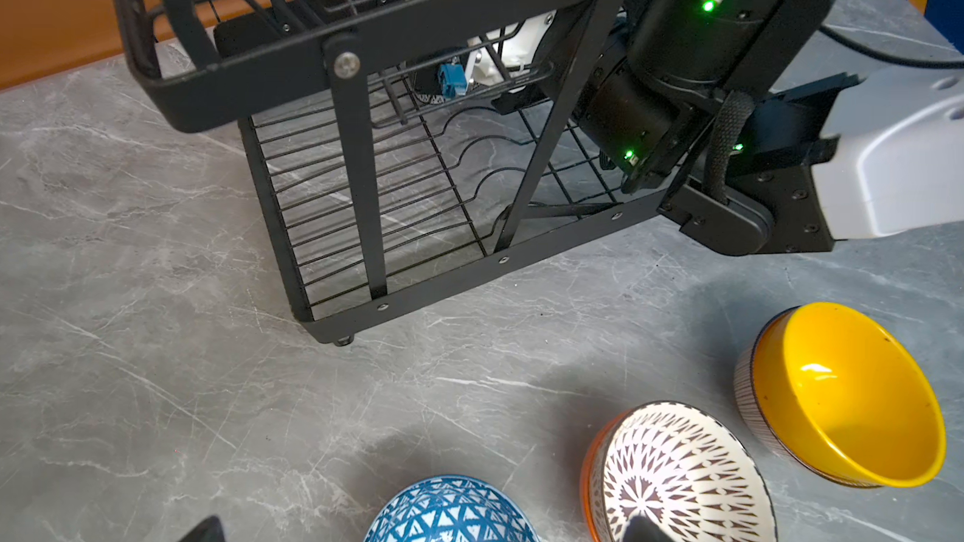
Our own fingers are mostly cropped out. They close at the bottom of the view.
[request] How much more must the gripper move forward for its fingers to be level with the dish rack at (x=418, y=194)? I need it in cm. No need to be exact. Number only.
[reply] 32
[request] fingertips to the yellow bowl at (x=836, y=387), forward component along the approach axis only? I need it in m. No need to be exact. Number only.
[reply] 0.18
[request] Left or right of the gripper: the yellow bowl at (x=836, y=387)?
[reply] right
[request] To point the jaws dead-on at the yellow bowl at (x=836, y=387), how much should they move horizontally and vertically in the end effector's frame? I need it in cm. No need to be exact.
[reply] right 30, down 9
